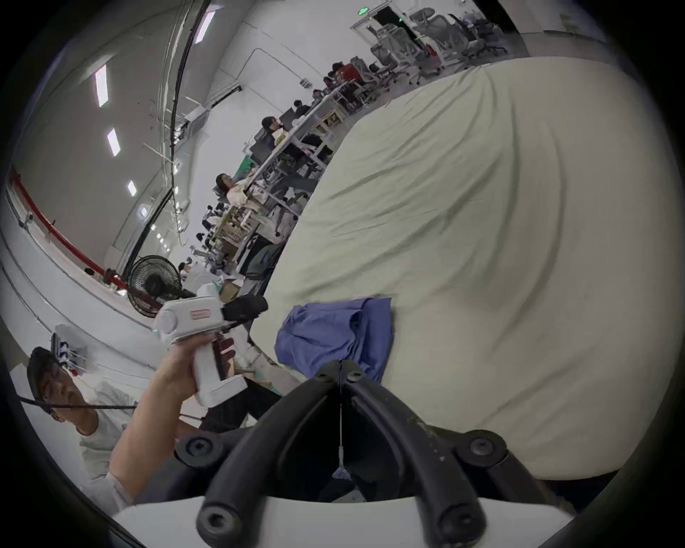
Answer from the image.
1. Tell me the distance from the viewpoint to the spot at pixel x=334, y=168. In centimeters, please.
The distance from the camera to the spot at pixel x=334, y=168 comes out to 89.9 centimeters.
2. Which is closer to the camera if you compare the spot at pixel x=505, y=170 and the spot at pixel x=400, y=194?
Of the spot at pixel x=400, y=194 and the spot at pixel x=505, y=170, the one nearer the lens is the spot at pixel x=505, y=170.
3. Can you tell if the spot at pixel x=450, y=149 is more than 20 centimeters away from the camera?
Yes.
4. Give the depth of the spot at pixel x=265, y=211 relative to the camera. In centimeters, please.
From the lens, the spot at pixel x=265, y=211 is about 228.1 centimeters away.
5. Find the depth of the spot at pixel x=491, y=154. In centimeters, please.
From where the picture was taken, the spot at pixel x=491, y=154 is about 32.1 centimeters away.
